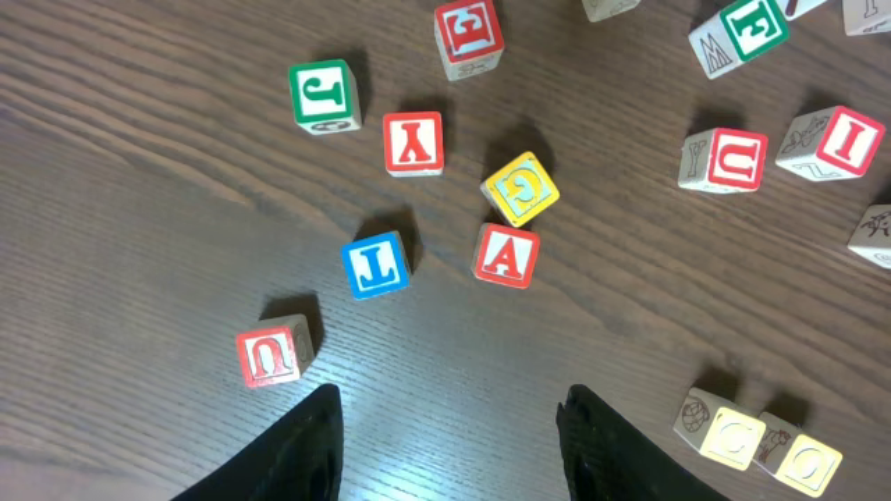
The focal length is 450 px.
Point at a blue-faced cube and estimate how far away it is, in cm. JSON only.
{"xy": [376, 263], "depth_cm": 23.9}
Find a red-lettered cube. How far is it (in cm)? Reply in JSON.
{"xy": [412, 130], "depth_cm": 23.4}
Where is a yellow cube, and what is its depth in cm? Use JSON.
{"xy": [518, 188], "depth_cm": 23.8}
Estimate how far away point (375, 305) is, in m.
0.271
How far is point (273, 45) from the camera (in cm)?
25.8
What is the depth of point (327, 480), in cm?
8.5
